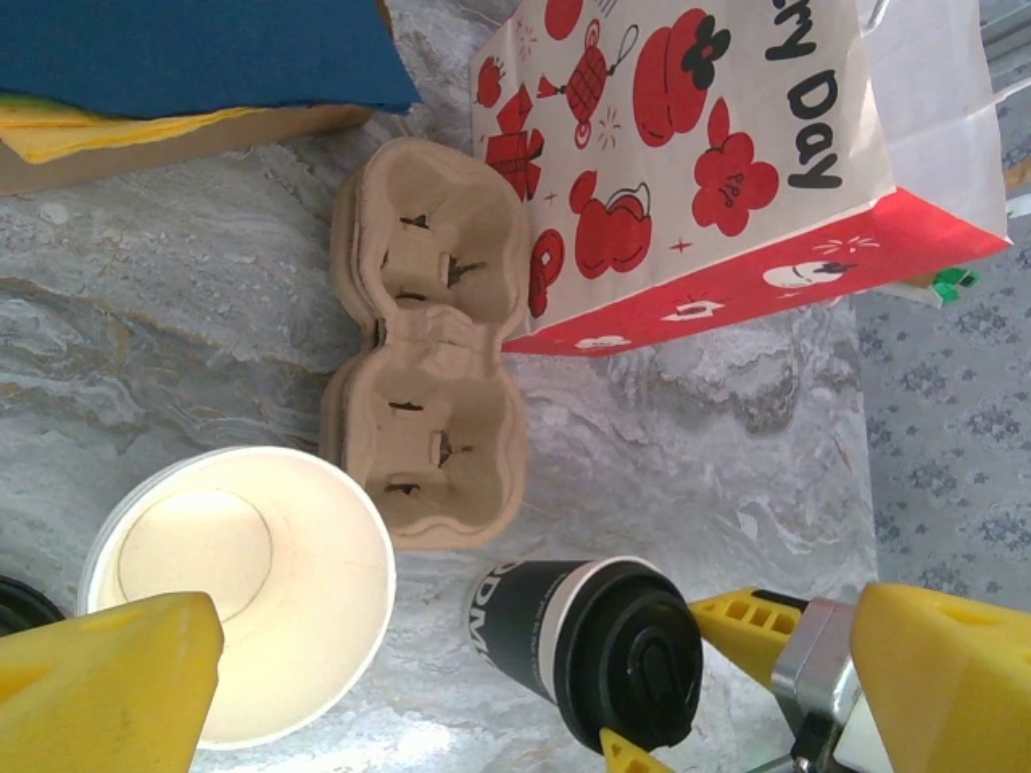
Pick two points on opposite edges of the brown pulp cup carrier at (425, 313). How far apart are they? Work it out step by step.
Actual span ≈ 20.8 cm
Edges: (422, 548), (428, 142)
Span in the image = sqrt((428 - 422)^2 + (548 - 142)^2) = 406 px
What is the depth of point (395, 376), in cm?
32.2
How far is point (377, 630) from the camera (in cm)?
21.0
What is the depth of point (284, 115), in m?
0.312
